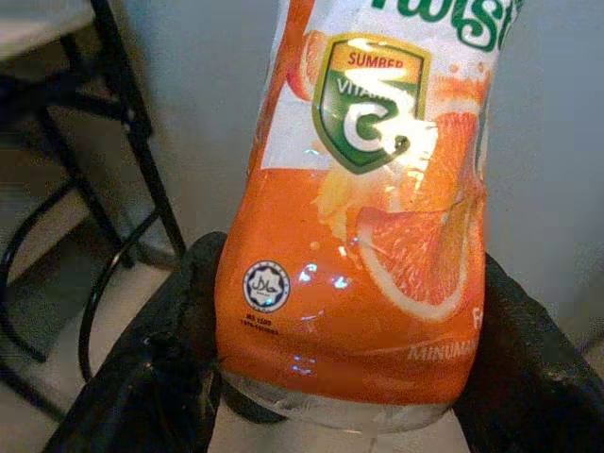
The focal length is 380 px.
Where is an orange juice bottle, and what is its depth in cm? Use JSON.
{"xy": [351, 280], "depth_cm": 6.1}
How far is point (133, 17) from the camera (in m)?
0.512
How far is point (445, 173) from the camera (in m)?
0.064
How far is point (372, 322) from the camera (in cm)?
6.0
